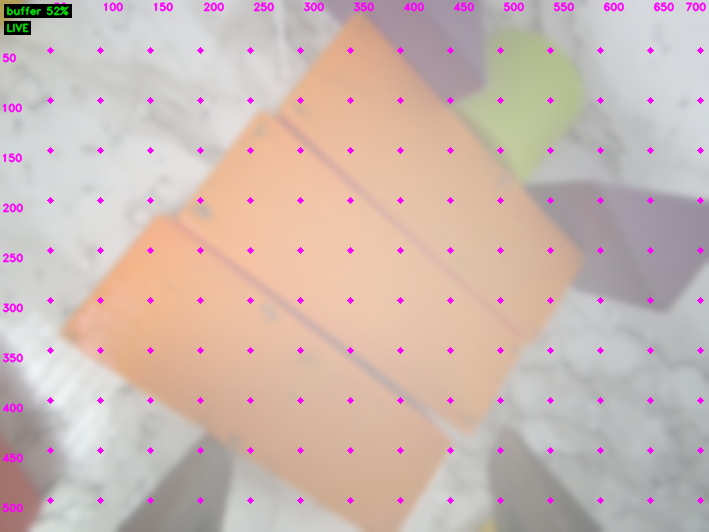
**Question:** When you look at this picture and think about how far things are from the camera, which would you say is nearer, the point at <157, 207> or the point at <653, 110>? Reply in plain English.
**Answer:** That would be the point at <157, 207>.

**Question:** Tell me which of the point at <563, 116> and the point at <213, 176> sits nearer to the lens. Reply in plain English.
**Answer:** The point at <213, 176>, I think.

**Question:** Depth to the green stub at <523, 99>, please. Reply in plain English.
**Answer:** The depth is 98 millimetres.

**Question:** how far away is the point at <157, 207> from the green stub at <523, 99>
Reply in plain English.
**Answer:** They're about 93 millimetres apart.

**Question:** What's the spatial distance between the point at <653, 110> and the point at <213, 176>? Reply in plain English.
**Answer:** roughly 146 millimetres

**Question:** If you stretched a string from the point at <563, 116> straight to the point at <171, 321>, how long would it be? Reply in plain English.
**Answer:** I'd say 107 millimetres.

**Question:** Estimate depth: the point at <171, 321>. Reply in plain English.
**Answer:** Looks like 83 millimetres.

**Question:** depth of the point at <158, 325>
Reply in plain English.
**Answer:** It's roughly 83 millimetres from the lens.

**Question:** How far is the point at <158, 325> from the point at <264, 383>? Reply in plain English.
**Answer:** The distance is about 25 millimetres.

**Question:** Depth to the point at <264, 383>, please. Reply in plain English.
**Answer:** Roughly 90 millimetres from the viewpoint.

